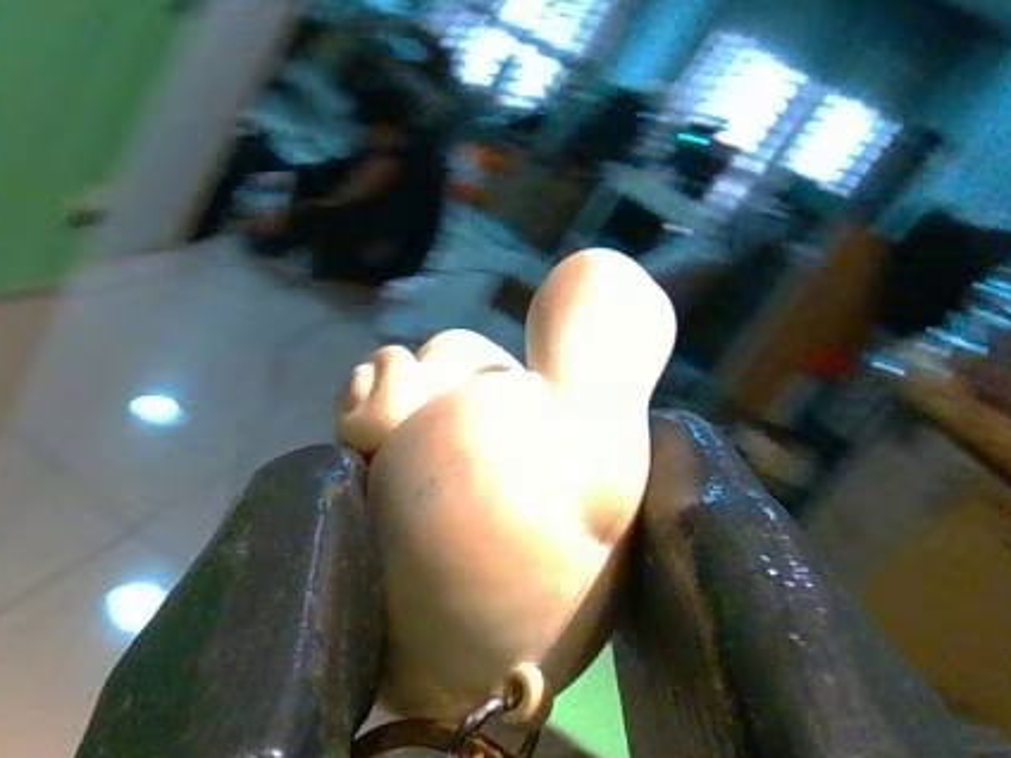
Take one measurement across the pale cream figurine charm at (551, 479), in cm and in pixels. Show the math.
Real size: about 2.5 cm
Edge pixels: (370, 512), (649, 462)
Size in the image = sqrt((649 - 370)^2 + (512 - 462)^2) = 283 px
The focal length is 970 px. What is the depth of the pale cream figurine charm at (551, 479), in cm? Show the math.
Depth = focal length * real size / size in the image = 970 * 2.5 / 283 = 8.6 cm
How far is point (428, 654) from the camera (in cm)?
8.3
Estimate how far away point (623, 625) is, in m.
0.088
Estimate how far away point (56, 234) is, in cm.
78.7
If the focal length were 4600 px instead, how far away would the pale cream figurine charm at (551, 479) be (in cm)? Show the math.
Depth = focal length * real size / size in the image = 4600 * 2.5 / 283 = 40.6 cm
